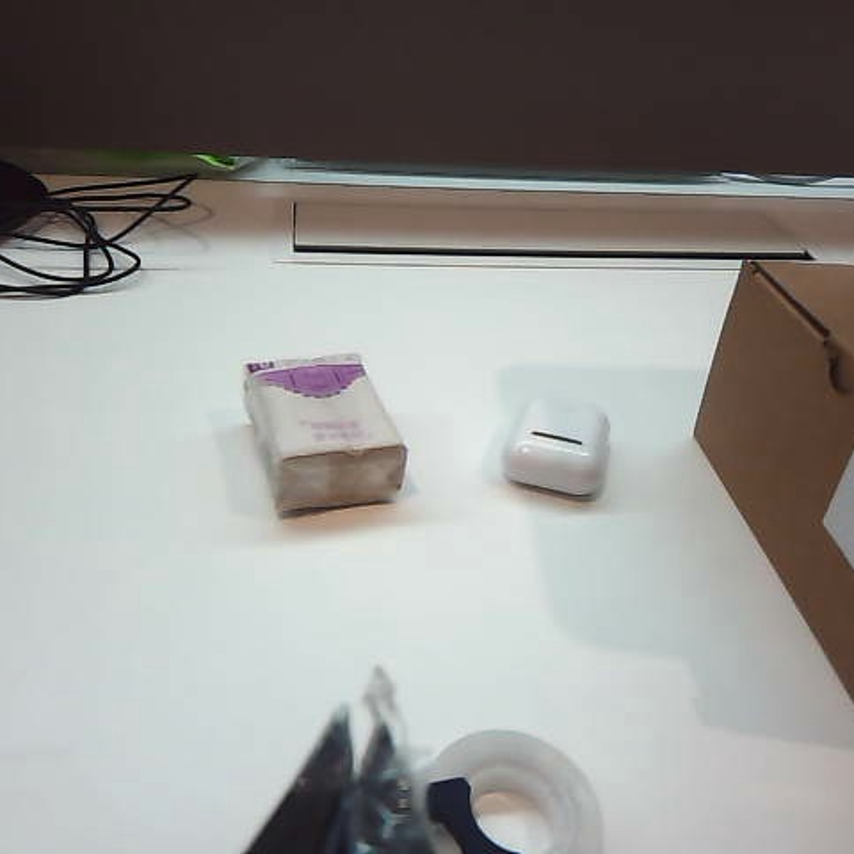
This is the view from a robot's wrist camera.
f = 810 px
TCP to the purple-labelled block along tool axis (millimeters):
212
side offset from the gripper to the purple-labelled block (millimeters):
40 left
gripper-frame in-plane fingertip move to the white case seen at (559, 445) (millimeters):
56 right, then 88 down
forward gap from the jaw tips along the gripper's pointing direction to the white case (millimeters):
224
